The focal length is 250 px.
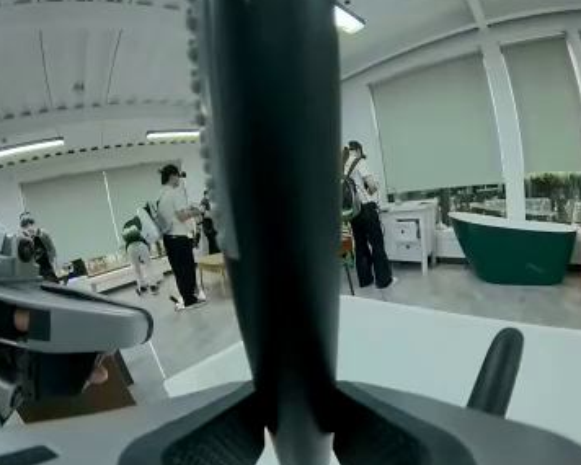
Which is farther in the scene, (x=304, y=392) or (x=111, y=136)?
(x=111, y=136)

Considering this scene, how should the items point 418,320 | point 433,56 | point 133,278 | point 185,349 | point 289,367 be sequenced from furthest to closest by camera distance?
point 133,278
point 433,56
point 185,349
point 418,320
point 289,367

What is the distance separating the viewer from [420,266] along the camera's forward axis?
2.742 metres

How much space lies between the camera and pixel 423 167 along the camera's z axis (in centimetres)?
285.6

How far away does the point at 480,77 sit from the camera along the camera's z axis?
211.2 centimetres

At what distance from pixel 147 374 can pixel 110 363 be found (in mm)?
934

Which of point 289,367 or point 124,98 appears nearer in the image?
point 289,367

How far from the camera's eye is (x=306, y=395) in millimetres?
71

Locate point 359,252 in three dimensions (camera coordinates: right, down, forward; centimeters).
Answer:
(71.0, 19.6, 246.1)

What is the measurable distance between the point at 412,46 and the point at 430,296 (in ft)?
8.966

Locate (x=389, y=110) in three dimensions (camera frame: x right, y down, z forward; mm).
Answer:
(1284, -1651, 3006)

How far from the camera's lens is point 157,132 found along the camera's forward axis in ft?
10.940

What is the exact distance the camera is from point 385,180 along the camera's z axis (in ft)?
10.734

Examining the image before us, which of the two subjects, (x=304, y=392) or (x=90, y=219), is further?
(x=90, y=219)

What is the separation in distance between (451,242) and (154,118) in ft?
13.868

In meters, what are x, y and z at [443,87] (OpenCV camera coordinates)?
(1.764, -1.766, 2.446)

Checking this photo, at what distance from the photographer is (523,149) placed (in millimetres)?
1948

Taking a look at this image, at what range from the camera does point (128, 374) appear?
1320mm

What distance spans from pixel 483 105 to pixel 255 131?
332.7 cm

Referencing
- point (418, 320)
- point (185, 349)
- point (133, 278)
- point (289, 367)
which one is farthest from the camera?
point (133, 278)

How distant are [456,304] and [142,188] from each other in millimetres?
5225

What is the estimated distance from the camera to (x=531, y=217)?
6.680ft

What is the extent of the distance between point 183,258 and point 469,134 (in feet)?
11.827
